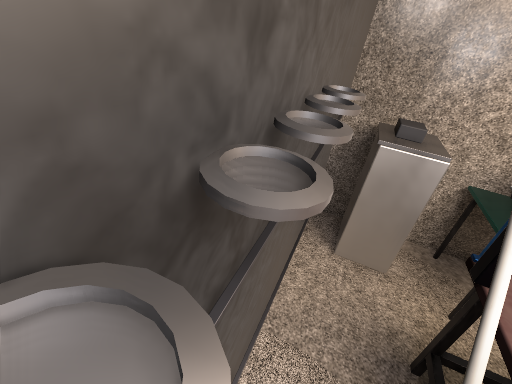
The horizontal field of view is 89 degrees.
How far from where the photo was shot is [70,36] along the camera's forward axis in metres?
0.094

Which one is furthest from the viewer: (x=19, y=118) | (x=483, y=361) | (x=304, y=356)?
(x=304, y=356)

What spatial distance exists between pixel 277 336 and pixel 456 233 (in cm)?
199.3

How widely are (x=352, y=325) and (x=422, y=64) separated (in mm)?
1993

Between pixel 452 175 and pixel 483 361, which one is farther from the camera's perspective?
pixel 452 175

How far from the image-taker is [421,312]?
6.361ft

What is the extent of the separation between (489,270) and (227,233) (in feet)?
3.887

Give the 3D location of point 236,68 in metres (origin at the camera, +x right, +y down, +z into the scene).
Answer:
(-0.016, -0.102, 0.215)

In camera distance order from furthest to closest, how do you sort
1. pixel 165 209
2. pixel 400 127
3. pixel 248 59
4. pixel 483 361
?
pixel 400 127 > pixel 483 361 > pixel 248 59 > pixel 165 209

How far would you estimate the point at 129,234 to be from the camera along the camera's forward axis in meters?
0.159

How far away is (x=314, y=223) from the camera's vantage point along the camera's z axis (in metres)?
2.686

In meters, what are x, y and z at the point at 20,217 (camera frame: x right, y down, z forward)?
(-0.089, 0.010, 0.099)

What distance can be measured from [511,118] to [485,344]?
2.087m

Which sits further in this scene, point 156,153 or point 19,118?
point 156,153

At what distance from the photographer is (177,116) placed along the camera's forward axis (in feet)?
0.542

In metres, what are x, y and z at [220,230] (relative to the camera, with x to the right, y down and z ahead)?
(-0.041, 0.045, 0.305)

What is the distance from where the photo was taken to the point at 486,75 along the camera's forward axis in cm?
188.7

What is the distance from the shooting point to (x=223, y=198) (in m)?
0.176

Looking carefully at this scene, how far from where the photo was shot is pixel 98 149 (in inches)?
4.73

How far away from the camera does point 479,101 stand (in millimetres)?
1966

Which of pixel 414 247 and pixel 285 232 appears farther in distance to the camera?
pixel 414 247

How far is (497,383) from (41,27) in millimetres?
2106
